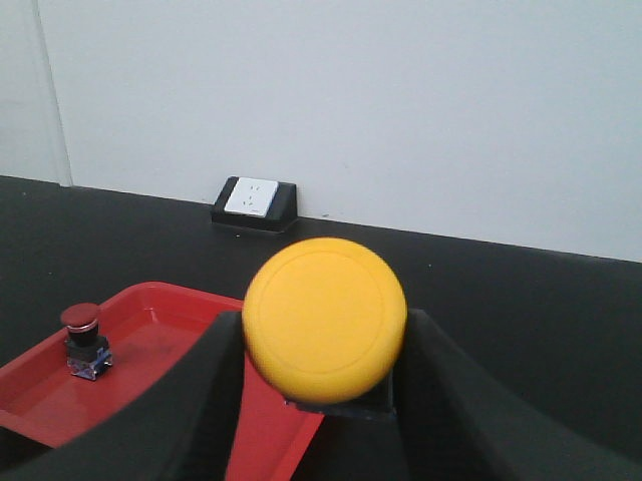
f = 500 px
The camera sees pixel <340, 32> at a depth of 832 mm.
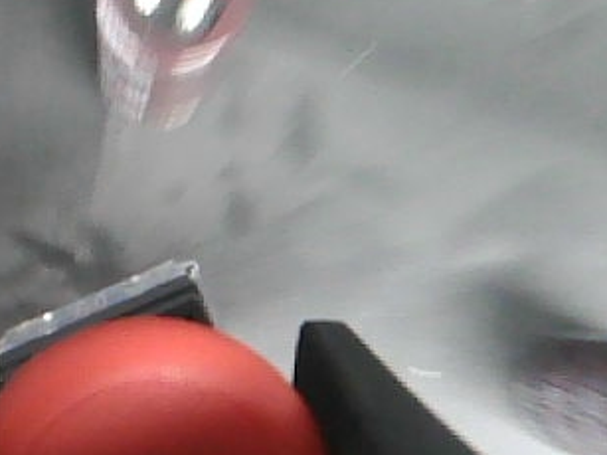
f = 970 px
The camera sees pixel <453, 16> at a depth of 264 mm.
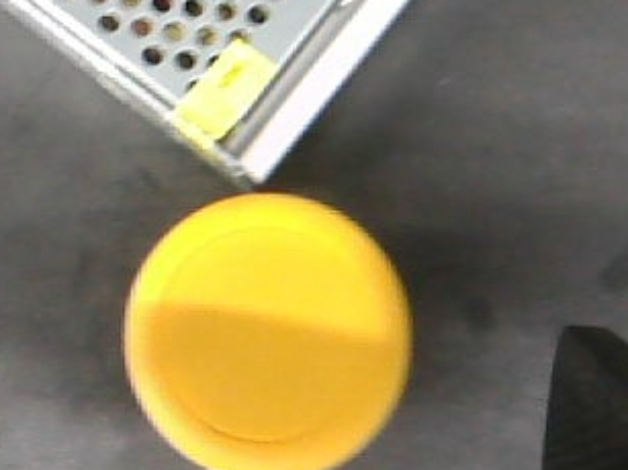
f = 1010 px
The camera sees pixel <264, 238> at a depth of 148 mm.
